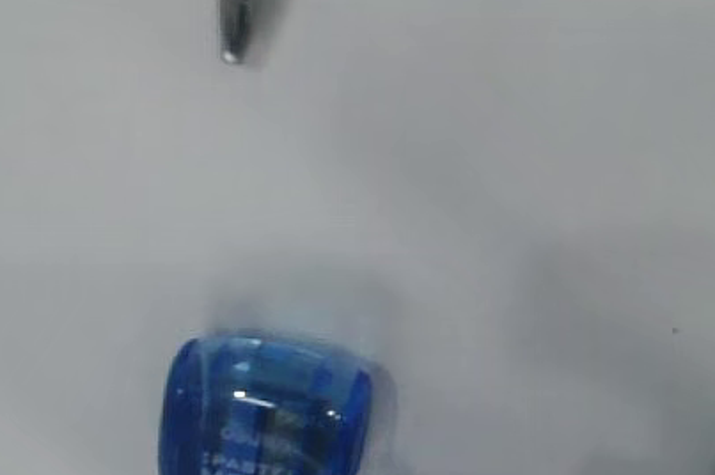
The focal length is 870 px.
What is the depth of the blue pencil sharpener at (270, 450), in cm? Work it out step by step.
Actual span ≈ 3.6 cm
Edge pixels: (158, 438), (361, 460)
Span in pixels = √((361 - 158)² + (460 - 438)²) = 204 px
Depth = focal length · actual span / span in pixels = 870 · 3.6 / 204 = 15.4 cm
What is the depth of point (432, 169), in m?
0.15
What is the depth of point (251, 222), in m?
0.16
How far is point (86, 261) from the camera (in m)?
0.17
